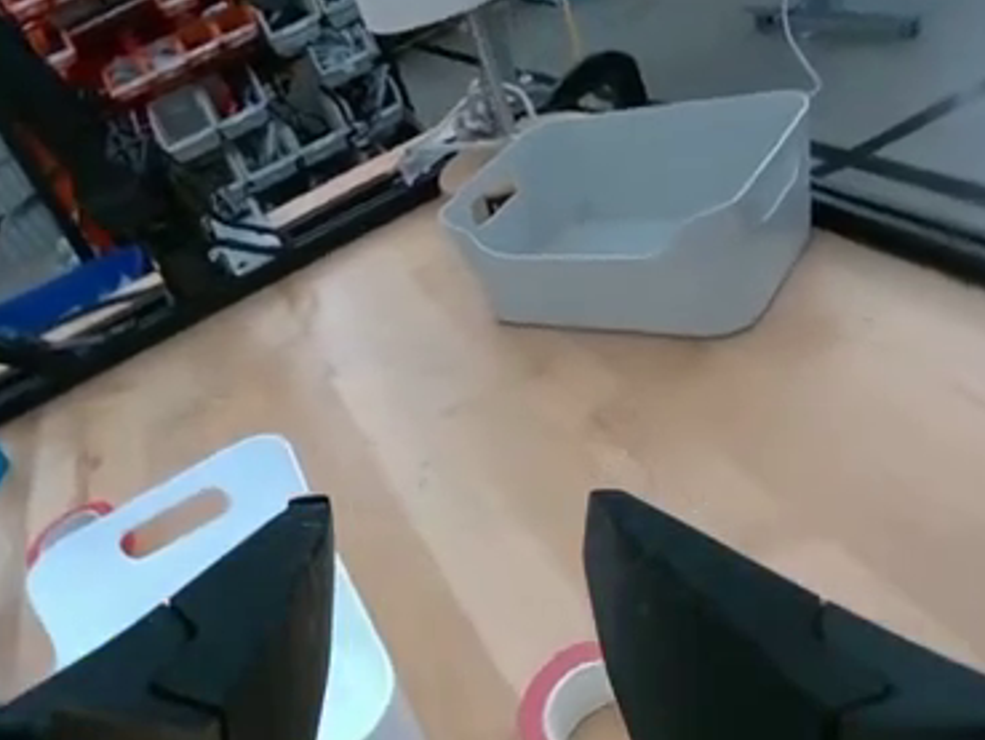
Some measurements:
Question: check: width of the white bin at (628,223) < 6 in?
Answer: No

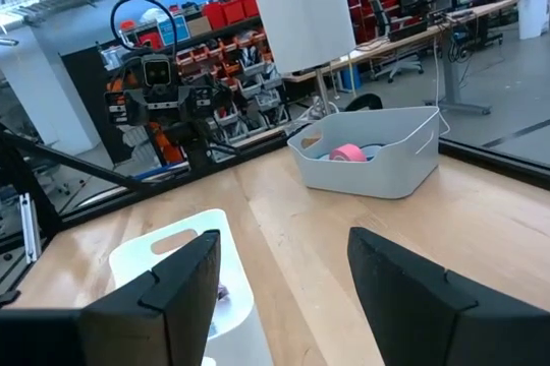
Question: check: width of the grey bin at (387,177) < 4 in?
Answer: No

